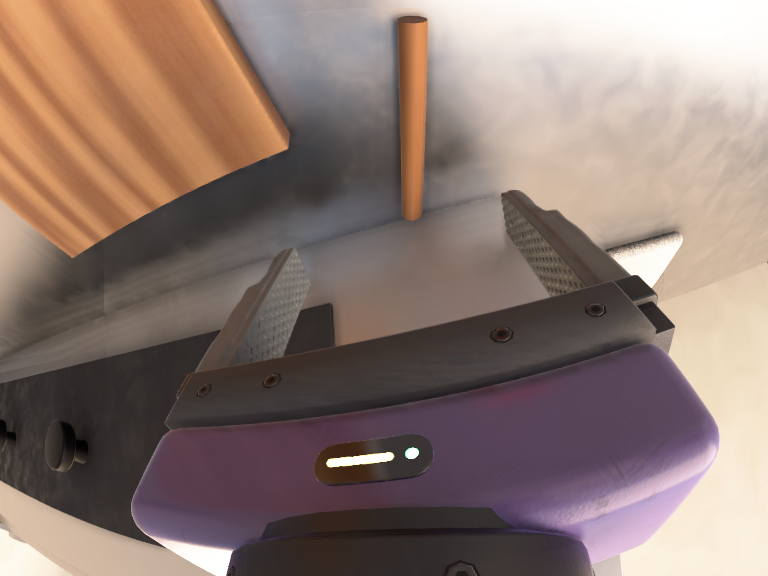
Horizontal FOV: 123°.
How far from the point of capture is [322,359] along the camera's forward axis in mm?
77

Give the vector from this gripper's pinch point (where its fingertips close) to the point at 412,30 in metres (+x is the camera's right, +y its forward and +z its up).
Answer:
(0.009, -0.002, 0.135)

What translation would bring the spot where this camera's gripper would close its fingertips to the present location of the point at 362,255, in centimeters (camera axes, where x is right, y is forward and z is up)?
(-3.0, 17.3, 0.7)

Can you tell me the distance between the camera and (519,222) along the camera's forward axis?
0.147 meters

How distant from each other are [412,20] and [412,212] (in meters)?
0.179

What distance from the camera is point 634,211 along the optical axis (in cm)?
38.7

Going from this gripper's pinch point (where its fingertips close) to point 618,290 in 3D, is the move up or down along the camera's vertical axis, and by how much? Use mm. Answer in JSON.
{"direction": "down", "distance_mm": 26}

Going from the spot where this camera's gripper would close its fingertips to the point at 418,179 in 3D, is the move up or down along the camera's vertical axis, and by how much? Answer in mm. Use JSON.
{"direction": "up", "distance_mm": 68}

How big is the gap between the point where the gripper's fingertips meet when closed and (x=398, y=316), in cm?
13.9

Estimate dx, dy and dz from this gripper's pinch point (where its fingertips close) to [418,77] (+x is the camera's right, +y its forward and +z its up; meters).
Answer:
(0.015, 0.029, 0.118)

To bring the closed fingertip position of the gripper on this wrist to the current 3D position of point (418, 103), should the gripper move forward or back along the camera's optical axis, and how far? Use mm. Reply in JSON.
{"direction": "forward", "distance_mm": 47}

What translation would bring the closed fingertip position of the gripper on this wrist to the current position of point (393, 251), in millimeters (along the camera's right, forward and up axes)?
(1, 165, 11)

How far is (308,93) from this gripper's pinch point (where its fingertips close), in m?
0.142

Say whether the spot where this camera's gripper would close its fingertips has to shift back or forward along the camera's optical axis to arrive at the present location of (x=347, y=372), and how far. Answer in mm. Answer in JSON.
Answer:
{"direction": "back", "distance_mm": 112}

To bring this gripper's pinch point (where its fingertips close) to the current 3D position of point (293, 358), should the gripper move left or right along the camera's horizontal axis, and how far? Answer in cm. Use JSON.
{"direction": "left", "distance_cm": 3.0}

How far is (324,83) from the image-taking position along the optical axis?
0.227 m

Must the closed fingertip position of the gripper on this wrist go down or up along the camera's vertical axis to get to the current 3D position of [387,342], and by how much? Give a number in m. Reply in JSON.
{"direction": "down", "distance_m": 0.037}

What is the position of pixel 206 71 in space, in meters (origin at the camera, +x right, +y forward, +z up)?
(-0.115, 0.181, 0.140)
